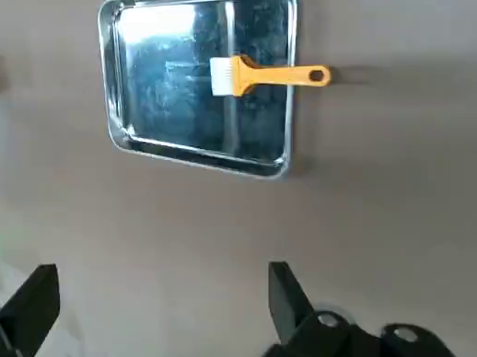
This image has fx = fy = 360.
Query: Report the horizontal and vertical correction that brings the gripper in line with the brush seen at (x=266, y=75). Report lengths in centimetres. A rough figure will do. Answer in a sentence.
Result: Before approaching the brush seen at (x=266, y=75), the arm must first move 9 centimetres to the right and 10 centimetres up.
Query: From the fingertips, how far forward (along the gripper axis) is the brush seen at (x=266, y=75) (centimetres)? A rough figure will do. Answer in a sentence.
Result: The brush seen at (x=266, y=75) lies ahead of the gripper tips, along the gripper axis, by 23 centimetres.
